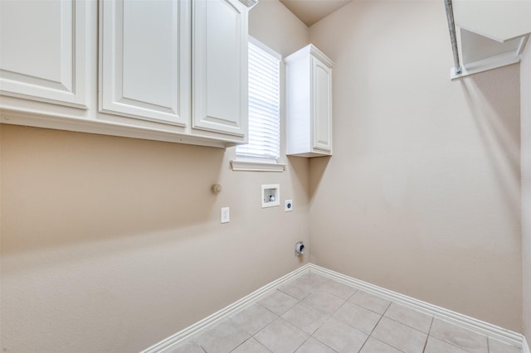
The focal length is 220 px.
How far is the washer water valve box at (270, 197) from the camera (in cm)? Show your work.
Opposite edges: (270, 184), (270, 207)
True size ≈ 23.2 cm
Apparent size = 207 − 184 = 23 px
Distance from the camera = focal length × true size / apparent size = 220 × 23.2 / 23 = 221.9 cm
